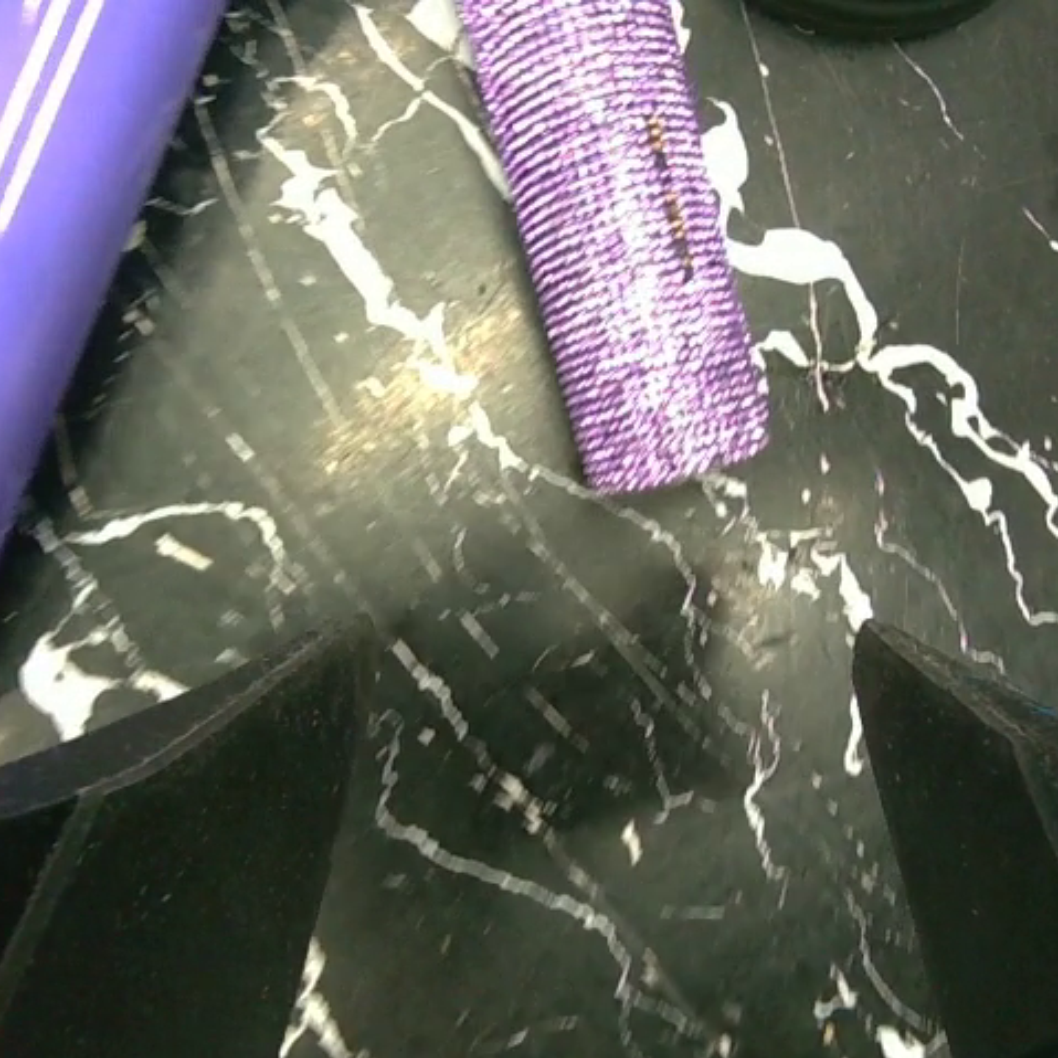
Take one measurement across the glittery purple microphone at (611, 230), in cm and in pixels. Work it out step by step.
Physical span ≈ 3.7 cm
Edges: (526, 252), (716, 203)
Span in the image = √((716 − 526)² + (252 − 203)²) = 196 px
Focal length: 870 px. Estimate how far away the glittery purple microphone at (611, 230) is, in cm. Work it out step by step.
Distance from the camera = focal length × physical span / span in the image = 870 × 3.7 / 196 = 16.4 cm
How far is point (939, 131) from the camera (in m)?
0.199
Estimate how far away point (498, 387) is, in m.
0.185
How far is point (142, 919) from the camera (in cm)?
8.0
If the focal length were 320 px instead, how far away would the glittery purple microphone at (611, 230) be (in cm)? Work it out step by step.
Distance from the camera = focal length × physical span / span in the image = 320 × 3.7 / 196 = 6.0 cm
